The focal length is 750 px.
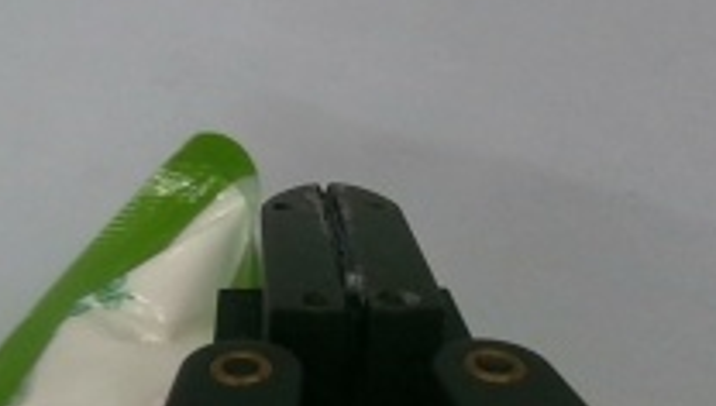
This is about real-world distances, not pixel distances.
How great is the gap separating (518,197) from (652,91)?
0.107ft

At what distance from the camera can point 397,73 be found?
0.15m

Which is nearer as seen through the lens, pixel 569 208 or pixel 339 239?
pixel 339 239

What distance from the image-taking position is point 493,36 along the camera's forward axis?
15.4cm

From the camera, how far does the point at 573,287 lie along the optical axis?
0.435ft

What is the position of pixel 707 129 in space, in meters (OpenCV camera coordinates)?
(0.062, -0.013, 0.141)

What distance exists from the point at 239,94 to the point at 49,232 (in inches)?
1.90

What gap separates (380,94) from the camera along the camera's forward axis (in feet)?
0.50

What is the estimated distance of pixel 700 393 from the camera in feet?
0.41

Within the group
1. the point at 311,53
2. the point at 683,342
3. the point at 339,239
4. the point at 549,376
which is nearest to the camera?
the point at 549,376

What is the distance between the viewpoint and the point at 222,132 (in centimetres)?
15.2

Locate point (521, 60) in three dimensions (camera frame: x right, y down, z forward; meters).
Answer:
(0.031, -0.028, 0.151)

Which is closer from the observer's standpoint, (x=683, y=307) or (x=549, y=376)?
(x=549, y=376)

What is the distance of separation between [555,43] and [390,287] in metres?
0.09

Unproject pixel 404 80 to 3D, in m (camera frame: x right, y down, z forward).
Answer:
(0.009, -0.024, 0.152)

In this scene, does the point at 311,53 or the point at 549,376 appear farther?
the point at 311,53

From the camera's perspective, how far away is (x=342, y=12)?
0.16m

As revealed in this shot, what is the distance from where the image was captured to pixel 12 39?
16.8 centimetres

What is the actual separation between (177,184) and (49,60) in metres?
0.05

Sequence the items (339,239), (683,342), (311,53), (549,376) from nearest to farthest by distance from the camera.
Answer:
(549,376)
(339,239)
(683,342)
(311,53)

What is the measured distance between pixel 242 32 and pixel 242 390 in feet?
0.36

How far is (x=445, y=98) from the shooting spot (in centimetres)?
15.0

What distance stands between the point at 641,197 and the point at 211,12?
9.6 centimetres
